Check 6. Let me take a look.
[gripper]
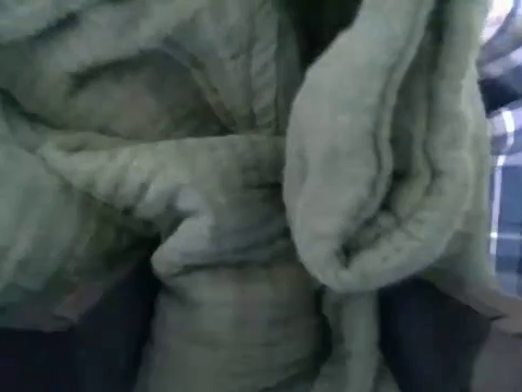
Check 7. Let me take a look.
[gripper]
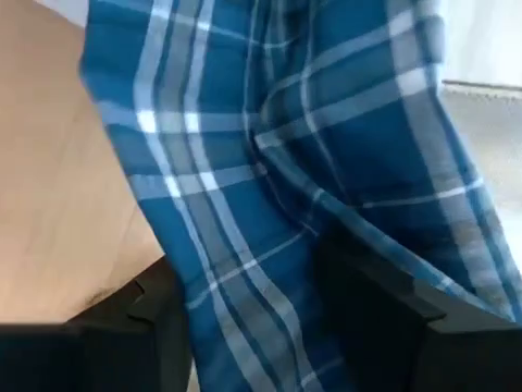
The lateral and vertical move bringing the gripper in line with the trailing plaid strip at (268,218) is 0.3 centimeters to the right and 1.4 centimeters up.
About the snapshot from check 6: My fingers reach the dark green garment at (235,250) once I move 0.8 centimeters to the left, 1.4 centimeters up and 2.2 centimeters back.
